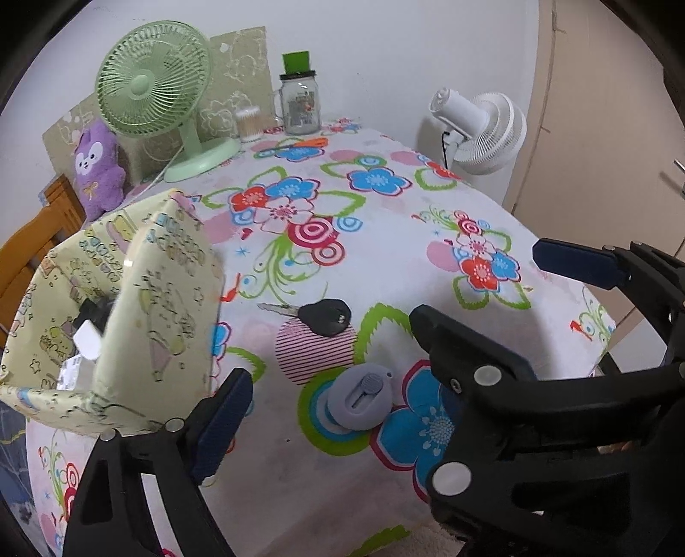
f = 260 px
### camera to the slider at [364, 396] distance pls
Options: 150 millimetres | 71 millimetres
150 millimetres

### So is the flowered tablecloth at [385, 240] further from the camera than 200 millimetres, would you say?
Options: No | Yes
Yes

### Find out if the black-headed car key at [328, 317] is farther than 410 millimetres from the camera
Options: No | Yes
No

